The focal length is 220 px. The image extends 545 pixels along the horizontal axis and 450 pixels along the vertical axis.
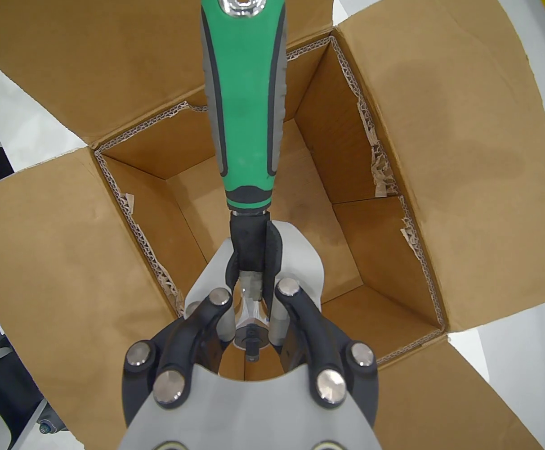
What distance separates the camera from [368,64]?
18.1cm

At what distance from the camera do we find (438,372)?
19.1 cm

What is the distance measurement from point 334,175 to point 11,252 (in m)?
0.338

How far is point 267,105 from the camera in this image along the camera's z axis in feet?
0.229

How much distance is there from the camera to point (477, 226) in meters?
0.189

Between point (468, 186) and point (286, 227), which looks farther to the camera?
point (468, 186)

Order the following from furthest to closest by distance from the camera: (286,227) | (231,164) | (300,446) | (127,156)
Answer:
(127,156)
(286,227)
(231,164)
(300,446)

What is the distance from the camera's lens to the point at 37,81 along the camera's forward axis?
4.64 inches

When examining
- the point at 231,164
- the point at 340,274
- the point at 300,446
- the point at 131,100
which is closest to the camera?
the point at 300,446

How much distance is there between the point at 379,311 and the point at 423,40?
284 mm

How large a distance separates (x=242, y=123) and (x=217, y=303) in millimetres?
64

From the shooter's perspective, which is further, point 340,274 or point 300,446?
point 340,274

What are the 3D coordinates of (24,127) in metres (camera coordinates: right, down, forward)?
(-0.396, -0.157, 0.297)

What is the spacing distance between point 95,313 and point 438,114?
32.3 centimetres

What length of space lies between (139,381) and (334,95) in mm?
256

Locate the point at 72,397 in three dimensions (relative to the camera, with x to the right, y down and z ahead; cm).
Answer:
(-16.2, 14.1, 15.4)

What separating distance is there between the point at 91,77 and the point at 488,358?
705mm

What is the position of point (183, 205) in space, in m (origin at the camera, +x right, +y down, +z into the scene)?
(-0.141, -0.026, 0.328)

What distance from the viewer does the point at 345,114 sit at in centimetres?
22.1

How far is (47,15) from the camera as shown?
9.6cm

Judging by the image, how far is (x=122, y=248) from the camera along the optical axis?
0.565ft

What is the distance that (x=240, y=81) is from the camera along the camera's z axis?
64 mm

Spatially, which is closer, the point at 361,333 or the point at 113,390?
the point at 113,390
